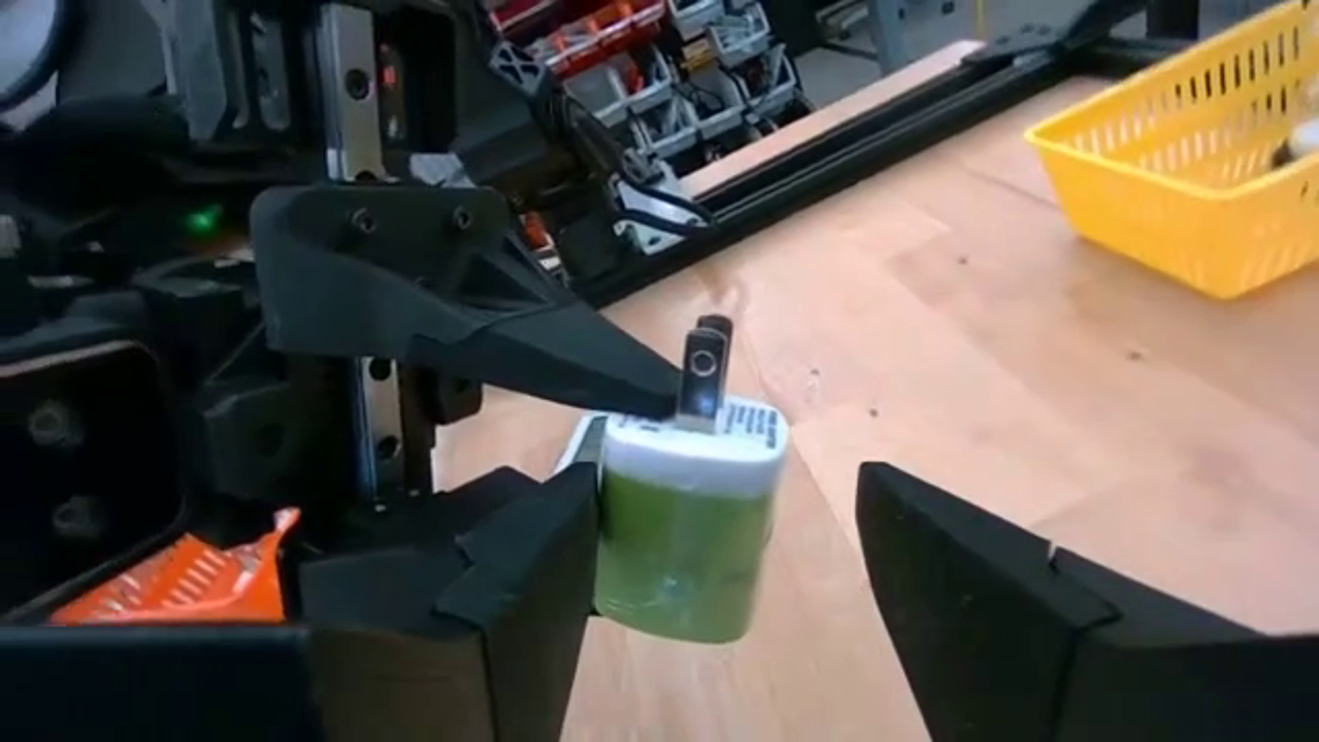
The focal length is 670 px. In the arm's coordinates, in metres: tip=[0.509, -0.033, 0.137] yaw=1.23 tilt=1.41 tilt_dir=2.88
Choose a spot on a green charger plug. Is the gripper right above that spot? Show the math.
Green charger plug: pixel (685, 518)
Where the gripper would land: (730, 485)
Error right in the picture ≈ -0.009 m
Error up in the picture ≈ -0.005 m
Picture right, in the arm's axes = (cos(yaw), sin(yaw)) = (cos(1.23), sin(1.23)) = (0.334, 0.942)
Picture up, in the arm's axes = (-sin(yaw), cos(yaw)) = (-0.942, 0.334)
Move = error right × picture right + error up × picture up = -0.009 × (0.334, 0.942) + (-0.005) × (-0.942, 0.334) = (0.002, -0.010) m
Goal = tip + move = (0.509, -0.033) + (0.002, -0.010) = (0.511, -0.043) m
Length of the move = √(0.002² + (-0.010)²) = 0.010 m
Lined up (within 0.02 m)? 0.010 < 0.02, so yes
